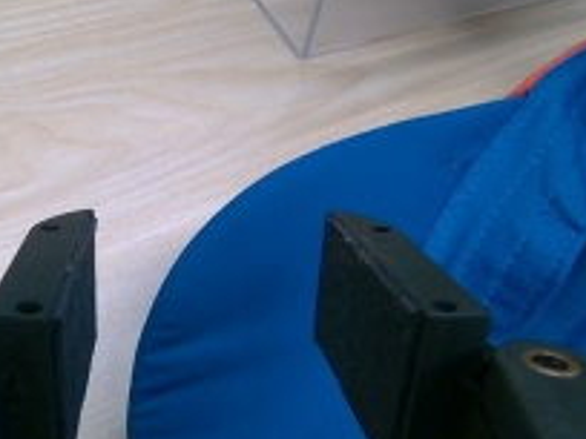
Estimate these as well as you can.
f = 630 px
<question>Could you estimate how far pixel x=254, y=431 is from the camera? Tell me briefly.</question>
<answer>The z-distance from the camera to pixel x=254, y=431 is 13.8 cm.</answer>
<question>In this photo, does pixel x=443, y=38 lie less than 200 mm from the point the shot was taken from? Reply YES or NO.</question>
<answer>NO.</answer>
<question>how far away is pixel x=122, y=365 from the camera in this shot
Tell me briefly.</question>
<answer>The z-distance from the camera to pixel x=122, y=365 is 15.1 cm.</answer>
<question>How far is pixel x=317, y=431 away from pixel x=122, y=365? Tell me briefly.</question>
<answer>The distance separating pixel x=317, y=431 and pixel x=122, y=365 is roughly 5.0 cm.</answer>
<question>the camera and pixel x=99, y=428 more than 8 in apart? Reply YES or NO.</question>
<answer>NO.</answer>
